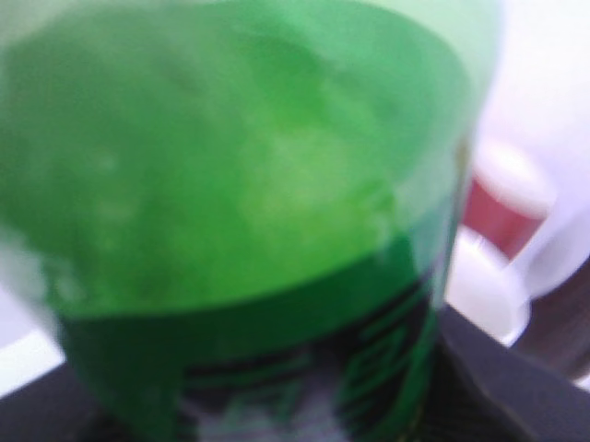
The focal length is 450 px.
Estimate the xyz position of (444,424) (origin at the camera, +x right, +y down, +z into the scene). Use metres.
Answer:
(0.023, 0.034, 0.071)

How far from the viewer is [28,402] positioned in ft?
0.209

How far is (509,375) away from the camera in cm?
7.1

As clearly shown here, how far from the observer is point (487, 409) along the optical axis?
2.40 inches

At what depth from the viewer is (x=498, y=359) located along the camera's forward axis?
2.98 inches

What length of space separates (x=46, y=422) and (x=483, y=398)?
0.192 feet

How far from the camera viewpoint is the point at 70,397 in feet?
0.214

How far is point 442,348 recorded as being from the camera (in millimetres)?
79

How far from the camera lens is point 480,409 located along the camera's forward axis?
6.1 centimetres

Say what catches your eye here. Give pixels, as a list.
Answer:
- sprite (257, 192)

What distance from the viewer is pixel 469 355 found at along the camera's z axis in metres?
0.077

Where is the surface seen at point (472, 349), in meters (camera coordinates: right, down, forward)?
(0.030, 0.025, 0.079)

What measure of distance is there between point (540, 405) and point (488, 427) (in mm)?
11

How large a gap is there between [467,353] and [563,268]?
192 mm
